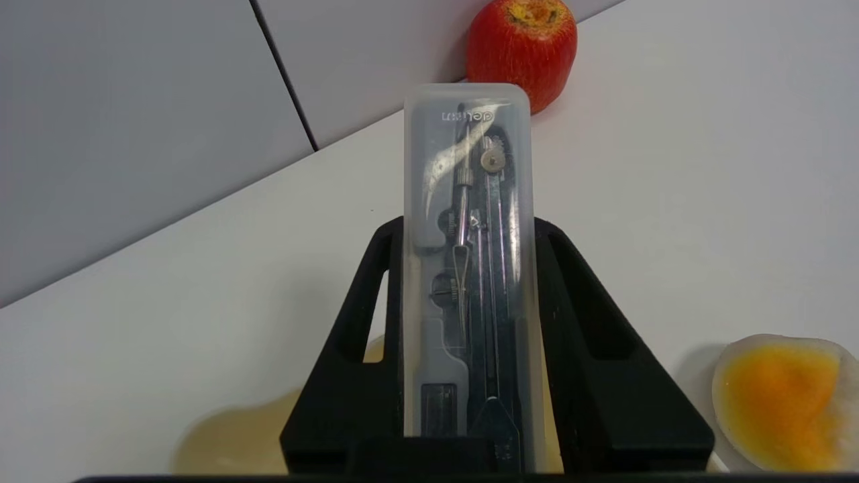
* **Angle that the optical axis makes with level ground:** 58 deg
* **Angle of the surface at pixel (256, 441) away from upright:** 89 deg
